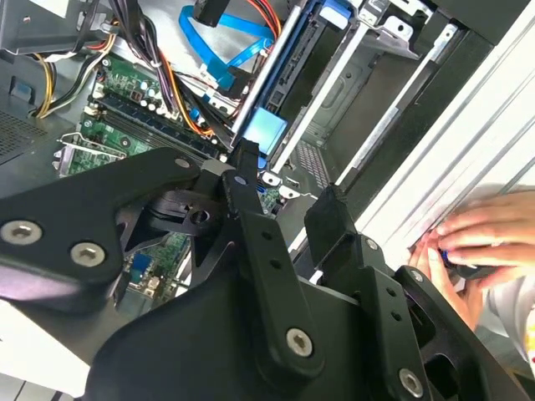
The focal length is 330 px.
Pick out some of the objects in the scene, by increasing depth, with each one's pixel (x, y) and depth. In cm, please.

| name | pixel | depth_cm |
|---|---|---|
| blue flat cable | [216, 67] | 16.7 |
| black power cable bundle | [140, 32] | 26.4 |
| black power cable bundle | [89, 61] | 32.9 |
| green motherboard | [132, 118] | 33.9 |

